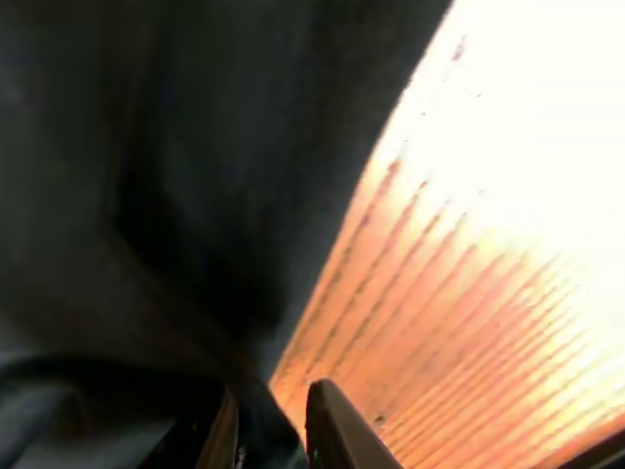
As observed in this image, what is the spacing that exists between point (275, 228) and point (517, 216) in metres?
0.06

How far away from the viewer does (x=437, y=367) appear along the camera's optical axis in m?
0.14

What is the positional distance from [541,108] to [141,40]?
7.8 cm

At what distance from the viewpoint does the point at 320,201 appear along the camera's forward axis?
9.9 centimetres

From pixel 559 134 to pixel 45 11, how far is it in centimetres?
10.0

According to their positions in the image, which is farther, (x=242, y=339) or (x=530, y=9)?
(x=242, y=339)

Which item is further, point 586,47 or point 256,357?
point 256,357

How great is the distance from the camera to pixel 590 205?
110 mm

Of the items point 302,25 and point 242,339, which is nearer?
point 302,25

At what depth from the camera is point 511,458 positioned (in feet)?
0.60

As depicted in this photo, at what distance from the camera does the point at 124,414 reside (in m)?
0.14

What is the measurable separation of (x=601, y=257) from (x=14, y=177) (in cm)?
14.1

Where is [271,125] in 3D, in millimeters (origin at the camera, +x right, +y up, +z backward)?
(-8, 21, -87)

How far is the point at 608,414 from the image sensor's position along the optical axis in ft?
0.55

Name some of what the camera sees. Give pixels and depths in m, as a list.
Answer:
- shirt (37,191): 0.095 m

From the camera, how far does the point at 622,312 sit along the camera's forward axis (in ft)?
0.44

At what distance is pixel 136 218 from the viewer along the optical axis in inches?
4.00

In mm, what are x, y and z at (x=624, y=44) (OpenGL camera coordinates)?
(57, 35, -88)
